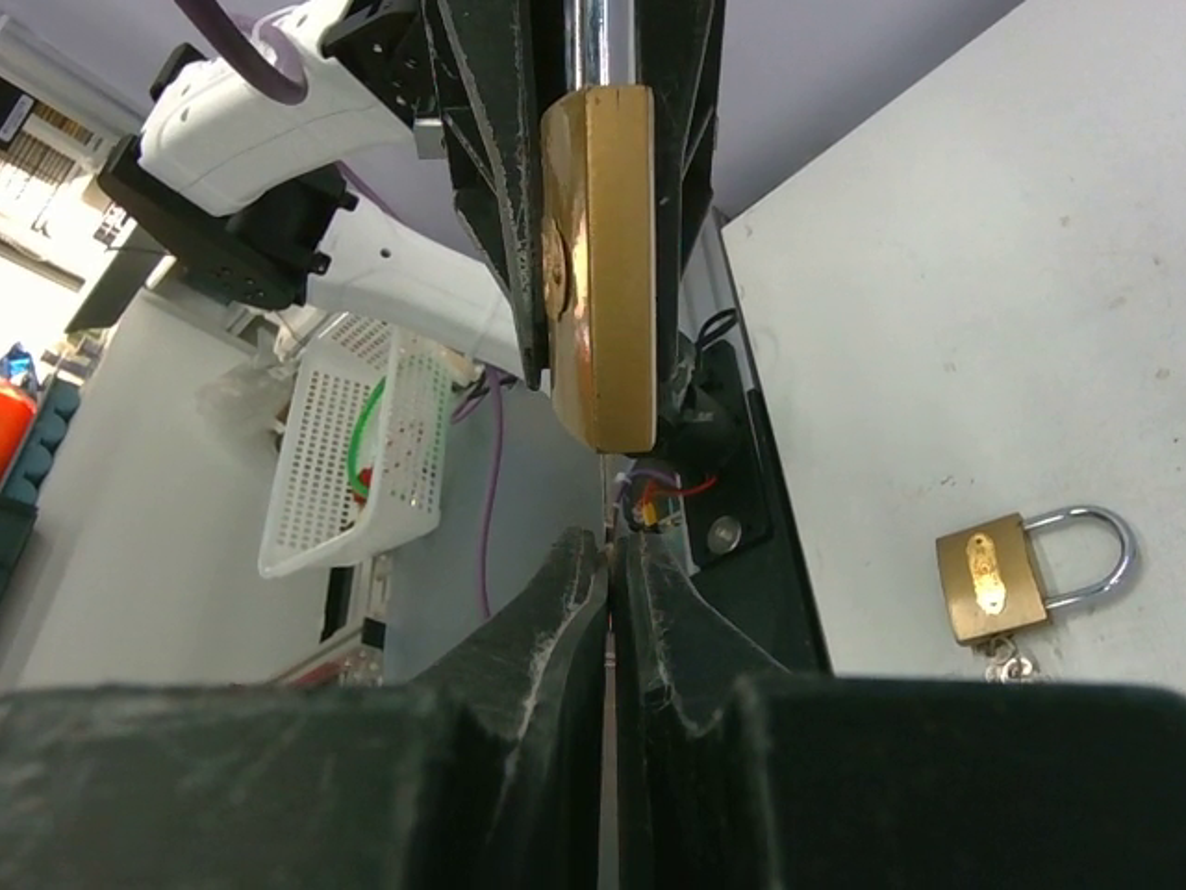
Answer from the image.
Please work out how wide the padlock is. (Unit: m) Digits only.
0.053
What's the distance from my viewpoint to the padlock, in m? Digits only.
0.446
